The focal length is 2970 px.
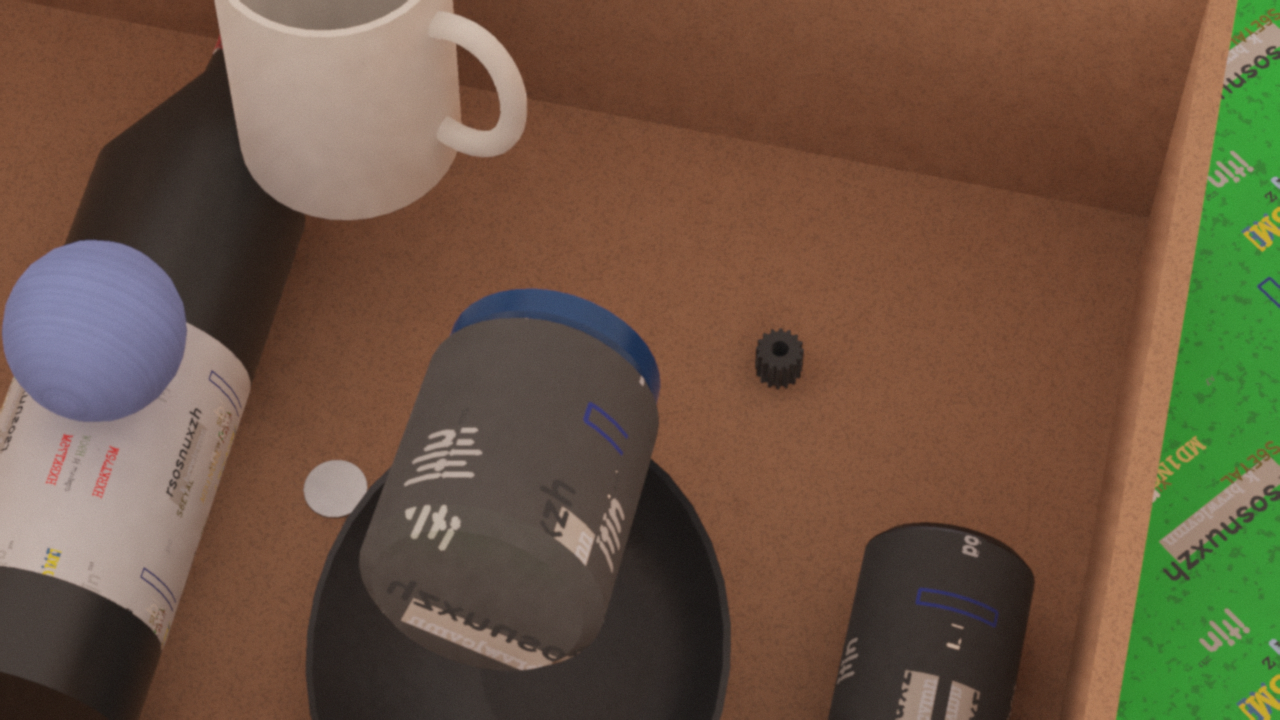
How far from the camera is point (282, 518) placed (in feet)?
3.89

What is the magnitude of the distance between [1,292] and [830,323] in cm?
34.5

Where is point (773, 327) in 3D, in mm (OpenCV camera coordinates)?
(55, -13, 1225)

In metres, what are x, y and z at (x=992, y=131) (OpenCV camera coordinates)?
(0.145, -0.094, 1.220)

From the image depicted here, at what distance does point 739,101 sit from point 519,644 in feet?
1.07

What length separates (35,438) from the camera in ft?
3.63

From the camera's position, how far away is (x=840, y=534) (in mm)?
1180

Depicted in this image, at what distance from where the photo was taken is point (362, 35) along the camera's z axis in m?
1.06

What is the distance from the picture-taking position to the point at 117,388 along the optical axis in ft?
3.50

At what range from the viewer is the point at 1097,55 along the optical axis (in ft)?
3.80

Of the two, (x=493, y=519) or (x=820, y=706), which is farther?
(x=820, y=706)

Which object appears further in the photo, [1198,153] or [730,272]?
[730,272]

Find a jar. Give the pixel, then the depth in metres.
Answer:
(516, 482), 0.973 metres

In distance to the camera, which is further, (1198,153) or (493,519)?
(1198,153)

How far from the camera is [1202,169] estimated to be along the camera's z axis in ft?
3.49

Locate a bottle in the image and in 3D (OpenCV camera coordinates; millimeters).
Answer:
(159, 464), at (-180, 39, 1113)

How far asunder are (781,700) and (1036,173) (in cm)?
25.5

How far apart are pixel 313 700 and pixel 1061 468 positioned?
0.31 metres

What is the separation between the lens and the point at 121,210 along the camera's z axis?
115.5 cm
